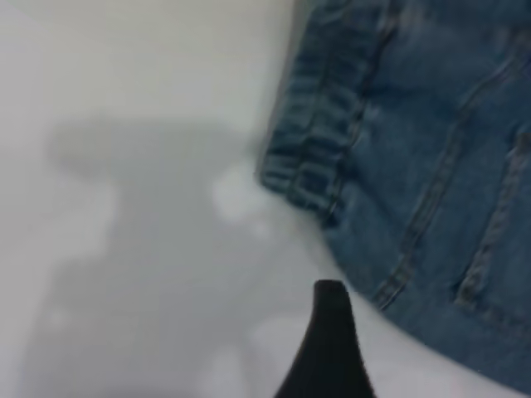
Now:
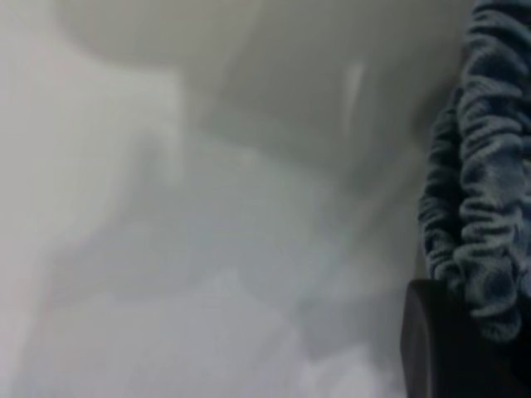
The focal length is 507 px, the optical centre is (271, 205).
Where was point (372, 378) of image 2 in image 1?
[295, 237]
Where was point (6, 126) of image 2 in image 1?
[73, 76]
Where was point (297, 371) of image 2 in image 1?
[247, 231]
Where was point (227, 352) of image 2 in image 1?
[203, 218]
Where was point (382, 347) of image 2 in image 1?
[299, 215]
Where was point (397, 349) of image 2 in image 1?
[308, 217]
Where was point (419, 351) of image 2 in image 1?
on the gripper
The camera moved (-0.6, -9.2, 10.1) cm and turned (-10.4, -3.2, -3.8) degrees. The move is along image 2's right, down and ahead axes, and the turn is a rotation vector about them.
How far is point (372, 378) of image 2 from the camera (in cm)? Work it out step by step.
In image 1: (295, 237)
Lens distortion: small
Corrected for the turn = (295, 237) rotated by (10.4, 3.2, 3.8) degrees = (325, 147)
Disparity in y = 147 - 378 = -231 px
Pixels from centre = 147 - 205 = -58 px
Depth = (focal length * move down - pixels from centre * move ahead) / disparity = (507 * (-9.2) - (-58) * 10.1) / (-231) = (-4664.4 - (-585.8)) / (-231) = -4078.6 / (-231) = 17.7 cm
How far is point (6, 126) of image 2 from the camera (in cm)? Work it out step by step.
In image 1: (73, 76)
Lens distortion: small
Corrected for the turn = (73, 76) rotated by (10.4, 3.2, 3.8) degrees = (105, -37)
Disparity in y = -37 - 126 = -163 px
Pixels from centre = -37 - 205 = -242 px
Depth = (focal length * move down - pixels from centre * move ahead) / disparity = (507 * (-9.2) - (-242) * 10.1) / (-163) = (-4664.4 - (-2444.2)) / (-163) = -2220.2 / (-163) = 13.6 cm
